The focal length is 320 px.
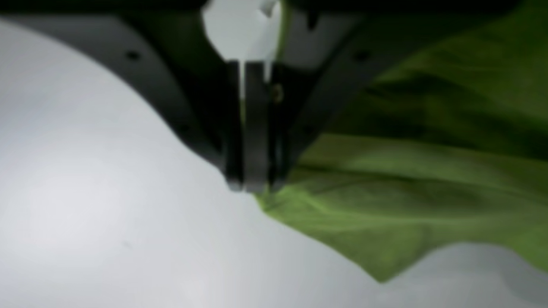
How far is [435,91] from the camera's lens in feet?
0.637

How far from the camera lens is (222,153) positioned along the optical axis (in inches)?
3.80

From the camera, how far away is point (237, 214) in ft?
0.674

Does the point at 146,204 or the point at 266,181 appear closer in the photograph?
the point at 266,181

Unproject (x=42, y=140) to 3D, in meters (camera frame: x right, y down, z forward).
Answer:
(-0.157, -0.009, 0.205)

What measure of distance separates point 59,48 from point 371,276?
0.821ft

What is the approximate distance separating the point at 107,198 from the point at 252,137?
15.7cm

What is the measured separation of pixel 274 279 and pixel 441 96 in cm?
15.0

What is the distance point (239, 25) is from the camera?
0.668 feet

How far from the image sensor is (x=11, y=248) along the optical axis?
0.206 meters

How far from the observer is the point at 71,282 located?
20.6cm

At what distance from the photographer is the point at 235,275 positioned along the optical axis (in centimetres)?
20.6

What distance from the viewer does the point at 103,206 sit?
0.206 m

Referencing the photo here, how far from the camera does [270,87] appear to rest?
0.096m

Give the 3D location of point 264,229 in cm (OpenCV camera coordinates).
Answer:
(-0.6, 4.9, 20.5)

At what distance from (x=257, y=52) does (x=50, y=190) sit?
0.548 feet

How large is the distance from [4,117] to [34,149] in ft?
0.101

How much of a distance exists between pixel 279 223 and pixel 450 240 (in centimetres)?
10.1

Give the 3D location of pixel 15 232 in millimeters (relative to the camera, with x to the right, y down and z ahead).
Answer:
(-176, 54, 206)

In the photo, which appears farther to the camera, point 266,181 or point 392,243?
point 392,243
